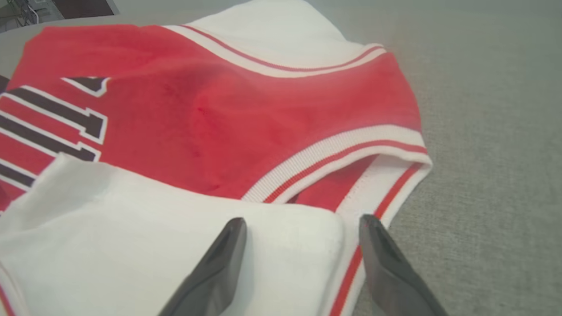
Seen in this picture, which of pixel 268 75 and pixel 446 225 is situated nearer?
pixel 446 225

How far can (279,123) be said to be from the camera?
0.140 meters

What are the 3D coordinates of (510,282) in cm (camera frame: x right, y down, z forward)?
(8.2, 4.4, 9.2)

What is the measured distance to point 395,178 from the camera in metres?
0.123

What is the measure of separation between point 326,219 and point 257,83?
88 millimetres

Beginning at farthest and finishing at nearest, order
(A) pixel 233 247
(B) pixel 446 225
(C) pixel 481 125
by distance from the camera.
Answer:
1. (C) pixel 481 125
2. (B) pixel 446 225
3. (A) pixel 233 247

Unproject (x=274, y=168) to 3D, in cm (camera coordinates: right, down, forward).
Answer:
(-0.3, 0.5, 12.4)

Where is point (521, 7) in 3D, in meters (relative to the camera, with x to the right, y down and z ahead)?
(0.385, -0.242, 0.431)

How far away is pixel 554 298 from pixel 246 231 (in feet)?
0.369

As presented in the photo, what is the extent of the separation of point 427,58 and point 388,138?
10.2cm

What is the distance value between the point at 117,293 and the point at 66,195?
0.153ft

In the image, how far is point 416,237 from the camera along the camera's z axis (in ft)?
0.352

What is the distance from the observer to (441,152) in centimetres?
13.3

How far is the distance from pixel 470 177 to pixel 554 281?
4.9 cm

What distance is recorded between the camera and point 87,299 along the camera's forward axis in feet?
0.316

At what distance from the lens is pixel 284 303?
0.298ft

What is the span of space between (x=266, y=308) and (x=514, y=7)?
0.590 meters

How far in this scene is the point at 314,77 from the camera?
0.164 m

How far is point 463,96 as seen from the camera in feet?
0.522

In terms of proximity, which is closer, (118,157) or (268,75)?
(118,157)

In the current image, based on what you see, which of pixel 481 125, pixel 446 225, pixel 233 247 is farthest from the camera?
pixel 481 125

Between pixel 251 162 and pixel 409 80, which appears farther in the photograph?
pixel 409 80

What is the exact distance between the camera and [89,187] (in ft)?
0.390
